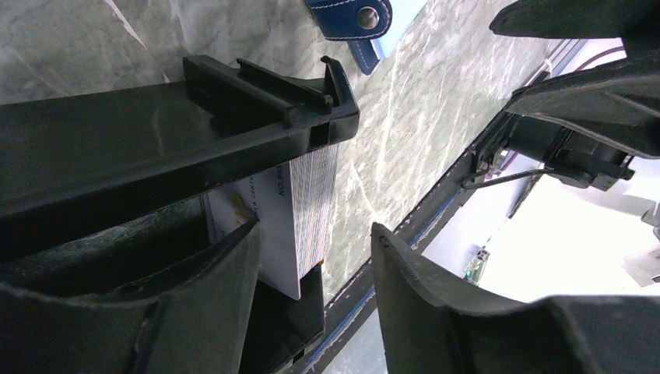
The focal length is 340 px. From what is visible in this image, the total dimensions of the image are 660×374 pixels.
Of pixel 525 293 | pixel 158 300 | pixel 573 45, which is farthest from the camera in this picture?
pixel 525 293

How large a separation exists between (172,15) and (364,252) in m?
0.28

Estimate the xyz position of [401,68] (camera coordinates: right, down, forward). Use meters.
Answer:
(0.052, -0.087, 0.243)

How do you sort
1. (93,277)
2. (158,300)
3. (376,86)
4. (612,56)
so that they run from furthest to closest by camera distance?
1. (612,56)
2. (376,86)
3. (93,277)
4. (158,300)

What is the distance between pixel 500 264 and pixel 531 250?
91 mm

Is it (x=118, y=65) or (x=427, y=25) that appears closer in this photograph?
(x=118, y=65)

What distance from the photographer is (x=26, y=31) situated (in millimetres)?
100

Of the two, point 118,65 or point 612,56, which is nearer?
point 118,65

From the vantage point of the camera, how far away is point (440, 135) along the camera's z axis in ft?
1.14

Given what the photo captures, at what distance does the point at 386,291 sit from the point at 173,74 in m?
0.12

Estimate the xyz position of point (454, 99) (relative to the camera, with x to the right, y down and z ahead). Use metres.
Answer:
(0.124, -0.088, 0.330)

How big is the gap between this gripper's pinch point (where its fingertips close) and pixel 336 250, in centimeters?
16.2

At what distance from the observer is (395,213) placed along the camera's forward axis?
361mm

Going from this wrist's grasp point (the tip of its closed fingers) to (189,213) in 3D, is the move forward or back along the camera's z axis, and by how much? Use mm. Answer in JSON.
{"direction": "forward", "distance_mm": 22}

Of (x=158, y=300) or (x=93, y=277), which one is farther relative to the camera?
(x=93, y=277)

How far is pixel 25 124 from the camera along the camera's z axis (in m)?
0.10

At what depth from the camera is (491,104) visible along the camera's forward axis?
412 millimetres

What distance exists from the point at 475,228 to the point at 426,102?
1.595 feet

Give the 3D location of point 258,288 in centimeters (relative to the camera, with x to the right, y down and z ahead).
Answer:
(-3.6, 5.1, 17.1)

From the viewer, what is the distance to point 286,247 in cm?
14.7

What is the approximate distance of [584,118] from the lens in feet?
0.51

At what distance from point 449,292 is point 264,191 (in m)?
0.09

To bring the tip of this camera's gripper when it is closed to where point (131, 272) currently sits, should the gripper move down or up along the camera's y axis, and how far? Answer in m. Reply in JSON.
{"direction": "down", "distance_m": 0.023}

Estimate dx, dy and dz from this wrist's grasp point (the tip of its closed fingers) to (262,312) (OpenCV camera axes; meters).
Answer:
(-0.026, 0.042, 0.013)

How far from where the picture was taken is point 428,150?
344 millimetres

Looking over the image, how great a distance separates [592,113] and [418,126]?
6.20 inches

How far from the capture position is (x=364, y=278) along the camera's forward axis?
0.38 meters
